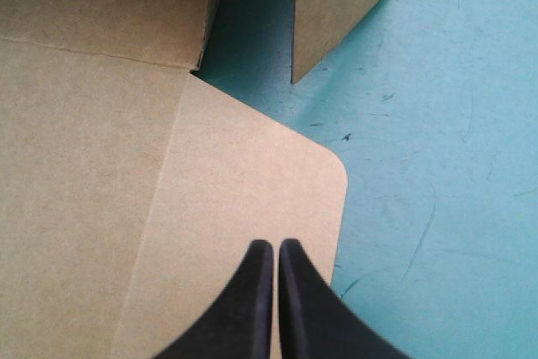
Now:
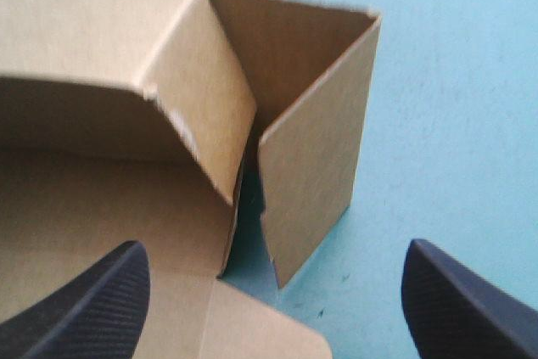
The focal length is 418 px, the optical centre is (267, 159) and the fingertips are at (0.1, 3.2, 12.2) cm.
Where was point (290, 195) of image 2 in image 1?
out of view
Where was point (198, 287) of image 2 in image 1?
[165, 82]
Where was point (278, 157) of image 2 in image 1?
out of view
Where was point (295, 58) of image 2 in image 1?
out of view
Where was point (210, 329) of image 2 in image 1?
[179, 136]
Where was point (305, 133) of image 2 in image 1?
out of view
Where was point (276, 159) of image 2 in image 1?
out of view
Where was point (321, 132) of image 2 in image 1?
out of view
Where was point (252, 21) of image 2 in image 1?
out of view
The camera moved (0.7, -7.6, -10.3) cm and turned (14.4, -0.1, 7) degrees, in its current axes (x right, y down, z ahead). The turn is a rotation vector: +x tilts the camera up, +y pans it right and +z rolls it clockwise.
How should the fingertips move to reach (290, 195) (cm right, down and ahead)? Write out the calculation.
In image 1: out of view, so can't triangulate
Depth ≈ 23.9 cm
Right of the camera = (x − centre x) × depth / focal length = (290 − 267) × 23.9 / 418 = 1.3 cm
Down from the camera = (y − centre y) × depth / focal length = (195 − 159) × 23.9 / 418 = 2.1 cm
Offset = (right, down, depth) − fingertips = (1.3, 2.1, 23.9) − (0.1, 3.2, 12.2) = (1.2, -1.1, 11.7) cm
If I closed now, would that point be between the fingertips? no
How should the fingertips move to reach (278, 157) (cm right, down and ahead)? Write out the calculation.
In image 1: out of view, so can't triangulate
Depth ≈ 20.2 cm
Right of the camera = (x − centre x) × depth / focal length = (278 − 267) × 20.2 / 418 = 0.5 cm
Down from the camera = (y − centre y) × depth / focal length = (157 − 159) × 20.2 / 418 = -0.1 cm
Offset = (right, down, depth) − fingertips = (0.5, -0.1, 20.2) − (0.1, 3.2, 12.2) = (0.4, -3.3, 8.0) cm
If I closed now, would that point be between the fingertips? no
